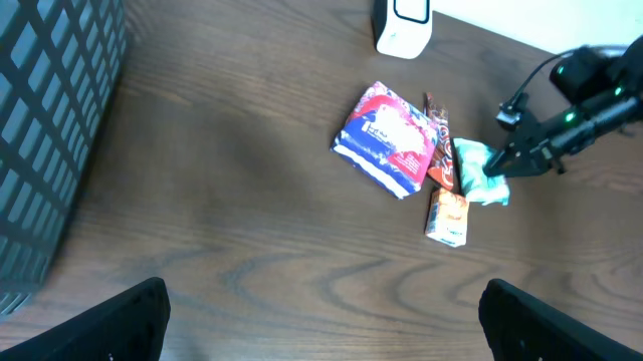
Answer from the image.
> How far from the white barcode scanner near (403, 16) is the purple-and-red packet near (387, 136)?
8.5in
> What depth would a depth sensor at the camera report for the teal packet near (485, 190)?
20.2in
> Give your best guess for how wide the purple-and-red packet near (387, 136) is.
5.4in
